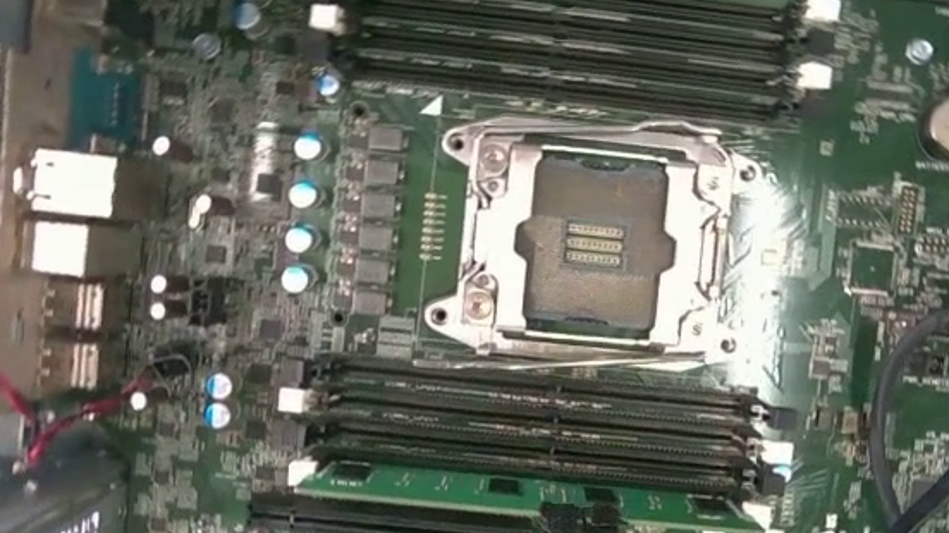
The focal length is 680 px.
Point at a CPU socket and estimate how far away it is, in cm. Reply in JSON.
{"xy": [593, 226], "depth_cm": 21.9}
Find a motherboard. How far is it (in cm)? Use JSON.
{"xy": [483, 236], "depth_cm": 21.6}
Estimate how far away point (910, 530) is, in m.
0.21
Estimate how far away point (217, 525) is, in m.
0.22
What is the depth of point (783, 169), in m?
0.22
